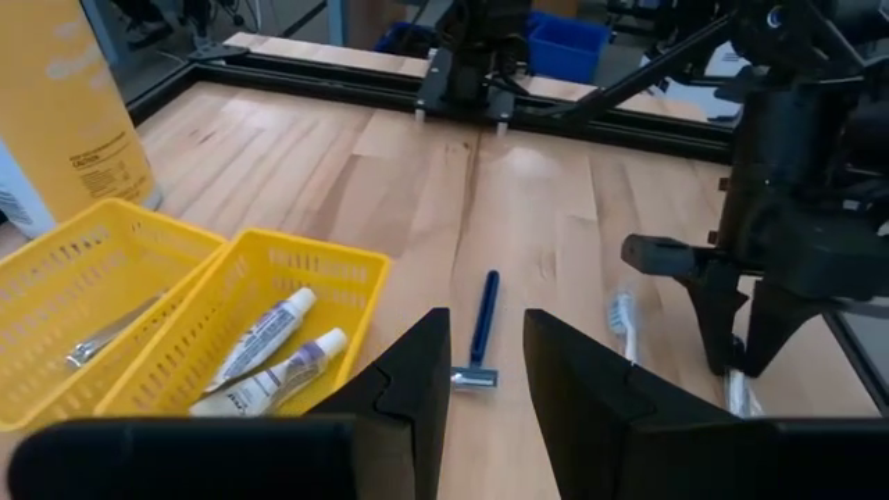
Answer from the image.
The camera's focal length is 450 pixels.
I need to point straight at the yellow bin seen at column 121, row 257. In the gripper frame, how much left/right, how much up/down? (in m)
Left: 0.266 m and down: 0.066 m.
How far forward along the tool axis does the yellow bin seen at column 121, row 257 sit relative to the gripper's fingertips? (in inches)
9.0 in.
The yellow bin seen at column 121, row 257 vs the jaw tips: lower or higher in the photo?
Higher.
